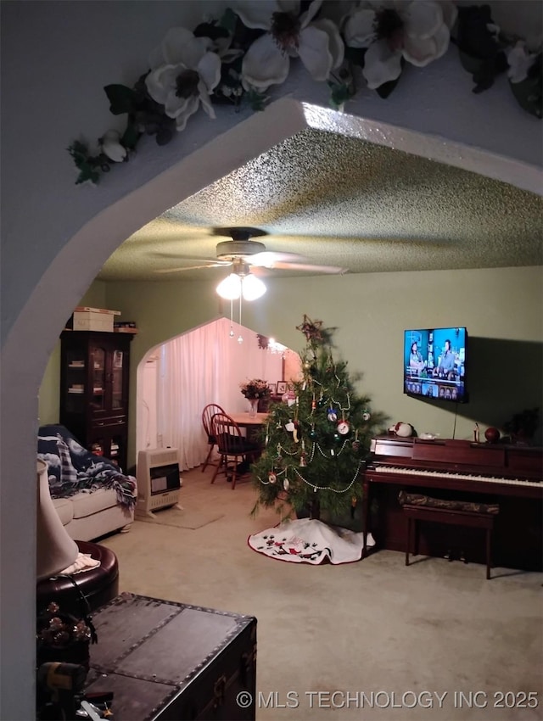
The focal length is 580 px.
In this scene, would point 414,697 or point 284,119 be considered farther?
point 414,697

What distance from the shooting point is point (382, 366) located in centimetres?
512

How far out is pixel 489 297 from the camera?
4.72 m

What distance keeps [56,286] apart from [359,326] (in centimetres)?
424

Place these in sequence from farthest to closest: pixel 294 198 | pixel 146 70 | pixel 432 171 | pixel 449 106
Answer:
pixel 294 198 > pixel 432 171 > pixel 146 70 > pixel 449 106

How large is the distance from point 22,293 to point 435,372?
374 cm

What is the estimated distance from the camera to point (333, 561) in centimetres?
446

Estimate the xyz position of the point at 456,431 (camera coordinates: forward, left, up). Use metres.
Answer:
(4.85, -1.54, -0.59)

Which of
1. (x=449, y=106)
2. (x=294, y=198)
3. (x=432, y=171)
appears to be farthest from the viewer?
(x=294, y=198)

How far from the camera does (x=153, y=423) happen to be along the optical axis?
6.92m

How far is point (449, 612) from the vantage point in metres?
3.65

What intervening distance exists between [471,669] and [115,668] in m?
2.18

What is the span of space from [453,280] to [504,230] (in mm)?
1617

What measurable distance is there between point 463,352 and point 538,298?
945mm

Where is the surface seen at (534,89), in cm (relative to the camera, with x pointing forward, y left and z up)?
(76, -34, 35)

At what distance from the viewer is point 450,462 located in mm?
4469

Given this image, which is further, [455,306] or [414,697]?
[455,306]

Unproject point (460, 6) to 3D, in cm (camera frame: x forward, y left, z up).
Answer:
(80, -26, 49)

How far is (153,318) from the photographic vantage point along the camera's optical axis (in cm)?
600

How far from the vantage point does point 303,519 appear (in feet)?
16.6

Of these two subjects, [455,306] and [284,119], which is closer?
[284,119]

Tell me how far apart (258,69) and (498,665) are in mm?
3194

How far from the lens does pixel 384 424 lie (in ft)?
16.8
